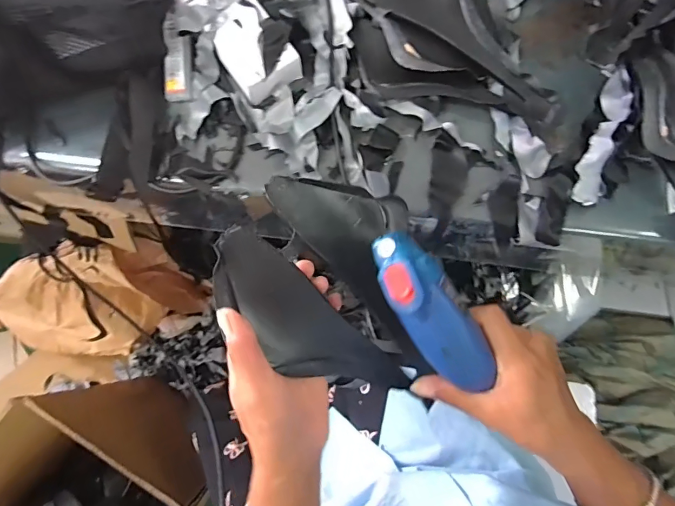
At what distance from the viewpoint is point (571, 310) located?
1.089 meters

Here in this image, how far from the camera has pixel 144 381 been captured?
42.15 inches

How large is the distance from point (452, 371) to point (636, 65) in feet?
1.234

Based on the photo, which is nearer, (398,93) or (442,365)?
(442,365)

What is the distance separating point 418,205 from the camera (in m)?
0.449

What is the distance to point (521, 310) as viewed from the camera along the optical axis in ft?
3.635

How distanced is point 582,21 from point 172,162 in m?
0.483

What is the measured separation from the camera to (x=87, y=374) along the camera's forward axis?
1213mm

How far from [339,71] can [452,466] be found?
1.471 ft

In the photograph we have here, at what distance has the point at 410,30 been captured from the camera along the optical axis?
0.458m

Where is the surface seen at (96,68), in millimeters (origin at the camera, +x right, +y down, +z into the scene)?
(-233, -178, 419)

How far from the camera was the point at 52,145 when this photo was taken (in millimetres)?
454

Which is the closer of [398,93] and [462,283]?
[398,93]

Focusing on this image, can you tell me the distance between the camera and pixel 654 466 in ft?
3.347

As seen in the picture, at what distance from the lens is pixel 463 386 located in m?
0.307

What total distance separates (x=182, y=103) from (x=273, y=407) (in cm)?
34.0

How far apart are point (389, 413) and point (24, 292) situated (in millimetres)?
949

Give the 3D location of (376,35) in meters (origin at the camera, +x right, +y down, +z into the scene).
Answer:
(0.042, -0.239, 0.476)

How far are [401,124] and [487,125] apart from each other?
9.3cm

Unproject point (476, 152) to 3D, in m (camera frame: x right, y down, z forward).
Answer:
(0.145, -0.105, 0.454)

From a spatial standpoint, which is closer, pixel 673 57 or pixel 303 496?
pixel 303 496

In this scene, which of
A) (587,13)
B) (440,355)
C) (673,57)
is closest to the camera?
(440,355)

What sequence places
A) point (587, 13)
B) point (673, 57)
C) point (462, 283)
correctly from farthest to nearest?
1. point (462, 283)
2. point (587, 13)
3. point (673, 57)
